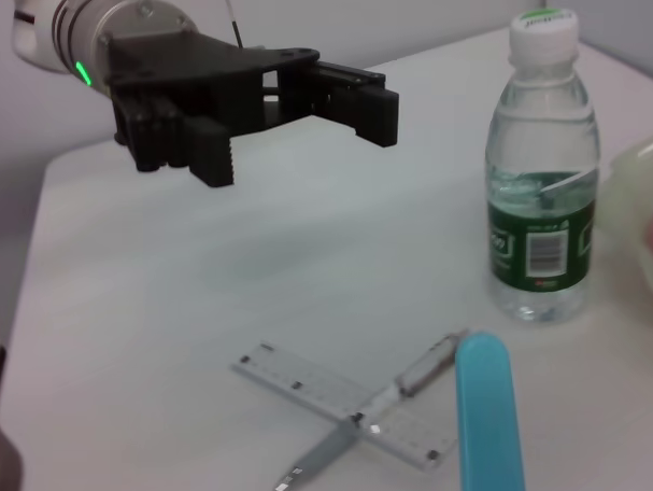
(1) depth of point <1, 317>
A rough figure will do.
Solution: 33 inches.
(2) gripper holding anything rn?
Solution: no, nothing
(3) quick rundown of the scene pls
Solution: A white table holds a clear ruler with a pen across it, and a clear water bottle with a green label and white cap. A pale bowl-like object is cut off at the right edge and a rounded turquoise strip sticks up from the bottom. A black two-finger gripper on a robot arm is open at the upper left.
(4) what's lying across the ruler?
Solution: A grey and white pen is lying across the ruler.
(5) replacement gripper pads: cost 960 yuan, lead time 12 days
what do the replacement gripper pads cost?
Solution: The replacement gripper pads cost 960 yuan.
